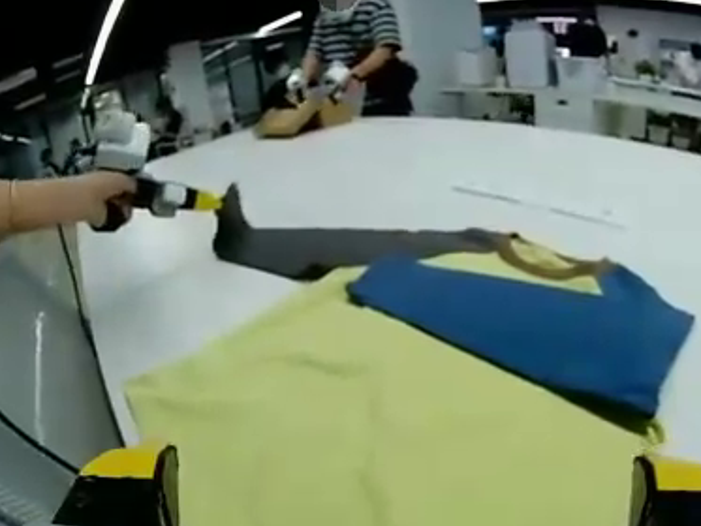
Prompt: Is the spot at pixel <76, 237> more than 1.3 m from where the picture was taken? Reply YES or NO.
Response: NO

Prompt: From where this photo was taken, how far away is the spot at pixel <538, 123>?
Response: 2.162 m

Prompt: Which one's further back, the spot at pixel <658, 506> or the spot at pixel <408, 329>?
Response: the spot at pixel <408, 329>

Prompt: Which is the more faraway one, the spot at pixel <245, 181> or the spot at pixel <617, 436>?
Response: the spot at pixel <245, 181>

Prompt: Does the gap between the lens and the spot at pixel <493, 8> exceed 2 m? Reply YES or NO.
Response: YES

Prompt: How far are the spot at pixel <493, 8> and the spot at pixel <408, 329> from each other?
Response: 6.117 m

